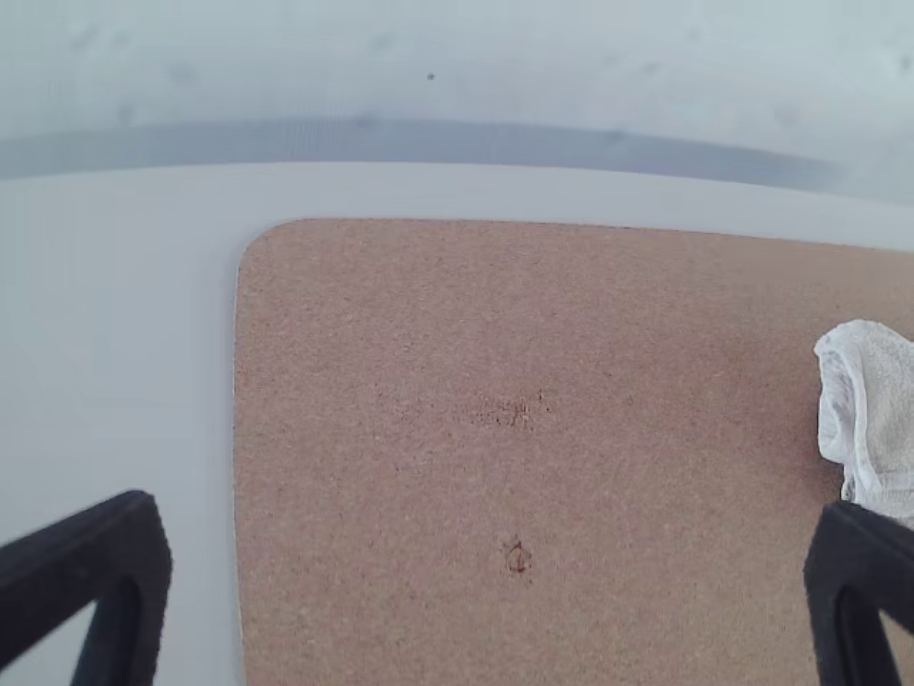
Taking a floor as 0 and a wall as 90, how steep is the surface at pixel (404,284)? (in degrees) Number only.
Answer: 0
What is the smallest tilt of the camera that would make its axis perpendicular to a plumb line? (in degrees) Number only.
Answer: 56
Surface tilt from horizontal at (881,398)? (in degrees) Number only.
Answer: 16
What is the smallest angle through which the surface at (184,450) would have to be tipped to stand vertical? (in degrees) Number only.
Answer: 90
